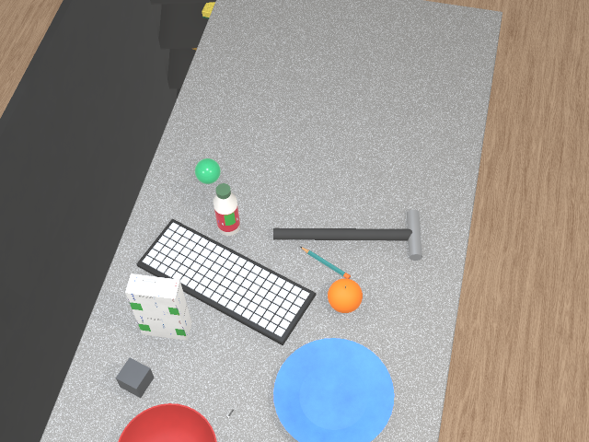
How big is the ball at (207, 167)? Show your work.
Physical size: about 5.4 cm
Endpoints: (207, 158), (207, 183)
Size in pixels = 183 - 158 = 25 px
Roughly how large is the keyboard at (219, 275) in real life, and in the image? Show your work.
Physical size: about 35.6 cm
Endpoints: (154, 240), (299, 319)
Size in pixels = sqrt((299 - 154)^2 + (319 - 240)^2) = 165 px
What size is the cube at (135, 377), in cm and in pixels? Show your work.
Physical size: about 6.1 cm
Endpoints: (122, 369), (148, 386)
Size in pixels = sqrt((148 - 122)^2 + (386 - 369)^2) = 31 px
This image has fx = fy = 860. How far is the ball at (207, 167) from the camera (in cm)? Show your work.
Depth = focal length * physical size / size in pixels = 860 * 5.4 / 25 = 185.8 cm
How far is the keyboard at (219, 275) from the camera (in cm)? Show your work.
Depth = focal length * physical size / size in pixels = 860 * 35.6 / 165 = 185.6 cm
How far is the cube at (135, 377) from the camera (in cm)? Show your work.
Depth = focal length * physical size / size in pixels = 860 * 6.1 / 31 = 169.2 cm
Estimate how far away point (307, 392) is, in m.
1.644
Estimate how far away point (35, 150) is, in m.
1.923
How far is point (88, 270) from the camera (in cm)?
237.6
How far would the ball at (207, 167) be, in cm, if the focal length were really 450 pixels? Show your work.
Depth = focal length * physical size / size in pixels = 450 * 5.4 / 25 = 97.2 cm
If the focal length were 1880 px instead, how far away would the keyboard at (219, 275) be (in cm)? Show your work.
Depth = focal length * physical size / size in pixels = 1880 * 35.6 / 165 = 405.6 cm
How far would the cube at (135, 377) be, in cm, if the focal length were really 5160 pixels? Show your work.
Depth = focal length * physical size / size in pixels = 5160 * 6.1 / 31 = 1015.4 cm
